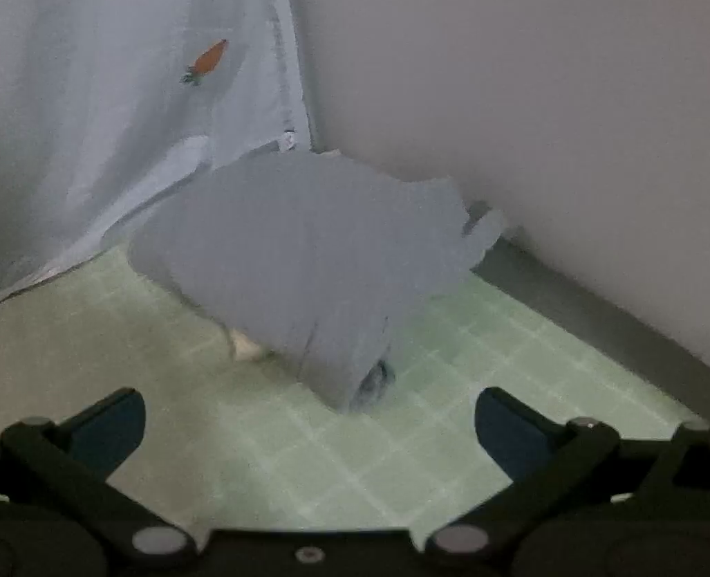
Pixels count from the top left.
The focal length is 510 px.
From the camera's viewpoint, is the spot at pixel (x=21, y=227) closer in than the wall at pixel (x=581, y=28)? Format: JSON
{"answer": false}

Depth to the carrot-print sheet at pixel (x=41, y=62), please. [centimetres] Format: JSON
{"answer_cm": 43.0}

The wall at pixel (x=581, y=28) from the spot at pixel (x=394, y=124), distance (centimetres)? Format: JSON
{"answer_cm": 25.2}

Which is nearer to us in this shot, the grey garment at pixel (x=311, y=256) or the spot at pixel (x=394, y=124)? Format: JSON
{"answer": "grey garment at pixel (x=311, y=256)"}

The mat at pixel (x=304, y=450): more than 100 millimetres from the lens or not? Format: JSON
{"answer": true}

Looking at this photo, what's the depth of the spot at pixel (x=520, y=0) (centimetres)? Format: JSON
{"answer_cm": 33.7}

